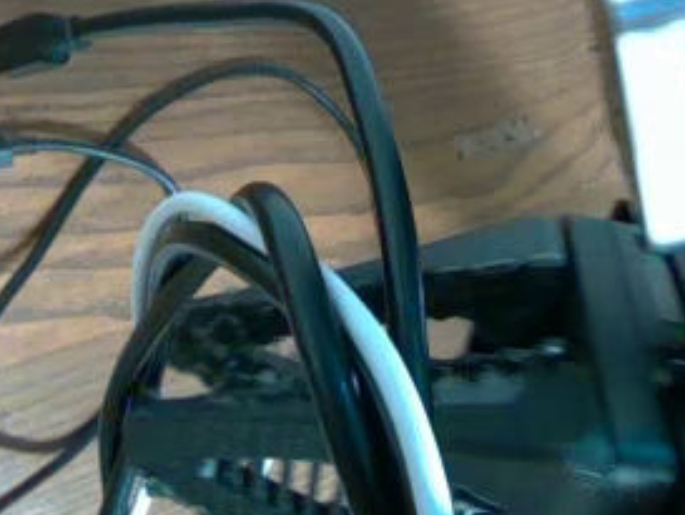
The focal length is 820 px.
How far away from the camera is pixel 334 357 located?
8.4cm

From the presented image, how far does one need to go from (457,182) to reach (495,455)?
1.136ft

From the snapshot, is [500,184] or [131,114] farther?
[500,184]

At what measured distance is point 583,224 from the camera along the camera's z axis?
0.16 meters

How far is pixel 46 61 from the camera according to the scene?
300 mm

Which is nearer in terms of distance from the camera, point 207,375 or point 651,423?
point 651,423

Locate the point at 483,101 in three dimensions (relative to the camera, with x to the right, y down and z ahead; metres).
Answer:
(0.083, -0.091, 0.471)

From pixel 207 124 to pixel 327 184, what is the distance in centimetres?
6.8

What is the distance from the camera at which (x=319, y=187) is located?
389mm

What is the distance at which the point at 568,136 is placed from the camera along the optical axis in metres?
0.53

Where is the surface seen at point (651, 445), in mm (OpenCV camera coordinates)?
(46, 28, 116)

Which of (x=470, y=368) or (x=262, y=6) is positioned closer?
(x=470, y=368)

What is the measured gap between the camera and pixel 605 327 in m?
0.14

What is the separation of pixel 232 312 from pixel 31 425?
0.566 ft

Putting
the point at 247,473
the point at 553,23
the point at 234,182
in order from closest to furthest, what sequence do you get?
1. the point at 247,473
2. the point at 234,182
3. the point at 553,23

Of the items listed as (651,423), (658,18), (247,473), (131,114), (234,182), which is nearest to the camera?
(658,18)

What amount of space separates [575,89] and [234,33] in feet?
0.88

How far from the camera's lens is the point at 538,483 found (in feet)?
0.38

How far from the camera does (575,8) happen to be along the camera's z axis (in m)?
0.54

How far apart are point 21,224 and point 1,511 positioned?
0.325 feet

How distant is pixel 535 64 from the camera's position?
0.51 meters

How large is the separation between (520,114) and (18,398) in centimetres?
32.9

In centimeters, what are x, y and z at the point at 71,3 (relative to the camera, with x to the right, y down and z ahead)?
(-10.0, -9.5, 31.6)
